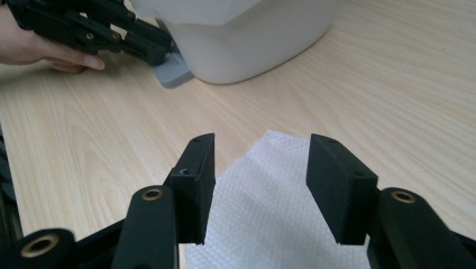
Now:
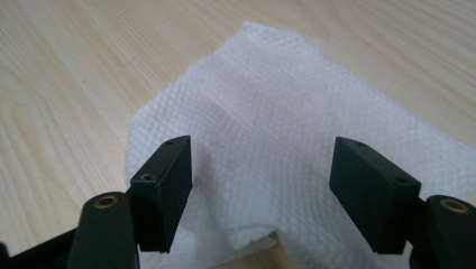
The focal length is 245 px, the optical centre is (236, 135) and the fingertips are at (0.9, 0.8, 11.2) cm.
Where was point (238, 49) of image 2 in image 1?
[263, 152]
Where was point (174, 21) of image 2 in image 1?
[216, 127]
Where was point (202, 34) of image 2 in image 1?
[237, 138]
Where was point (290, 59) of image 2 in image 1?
[301, 160]
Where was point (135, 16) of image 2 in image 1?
[188, 122]
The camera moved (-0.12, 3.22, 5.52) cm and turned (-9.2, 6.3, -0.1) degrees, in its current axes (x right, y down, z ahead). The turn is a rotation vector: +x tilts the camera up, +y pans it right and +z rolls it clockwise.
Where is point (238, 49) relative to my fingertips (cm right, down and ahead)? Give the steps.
Same point in image 1: (263, 152)
Lens distortion: small
Corrected for the turn = (263, 152) rotated by (9.2, -6.3, 0.1) degrees = (236, 113)
Disparity in y = 113 - 49 = 64 px
Pixels from centre = 113 - 135 = -22 px
Depth = (focal length * move down - pixels from centre * move ahead) / disparity = (245 * 3.22 - (-22) * 5.52) / 64 = (788.9 - (-121.44)) / 64 = 910.34 / 64 = 14.2 cm
Right of the camera = (x - centre x) * depth / focal length = (238 - 236) * 14.2 / 245 = 0.1 cm
Down from the camera = (y - centre y) * depth / focal length = (49 - 135) * 14.2 / 245 = -5.0 cm
Offset = (right, down, depth) - fingertips = (0.1, -5.0, 14.2) - (0.9, 0.8, 11.2) = (-0.8, -5.8, 3.0) cm
Between the fingers? no
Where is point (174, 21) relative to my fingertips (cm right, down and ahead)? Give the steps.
Same point in image 1: (216, 127)
Lens distortion: small
Corrected for the turn = (216, 127) rotated by (9.2, -6.3, 0.1) degrees = (188, 87)
Disparity in y = 87 - 21 = 66 px
Pixels from centre = 87 - 135 = -48 px
Depth = (focal length * move down - pixels from centre * move ahead) / disparity = (245 * 3.22 - (-48) * 5.52) / 66 = (788.9 - (-264.96)) / 66 = 1053.86 / 66 = 16.0 cm
Right of the camera = (x - centre x) * depth / focal length = (174 - 236) * 16.0 / 245 = -4.0 cm
Down from the camera = (y - centre y) * depth / focal length = (21 - 135) * 16.0 / 245 = -7.4 cm
Offset = (right, down, depth) - fingertips = (-4.0, -7.4, 16.0) - (0.9, 0.8, 11.2) = (-4.9, -8.2, 4.8) cm
Between the fingers? no
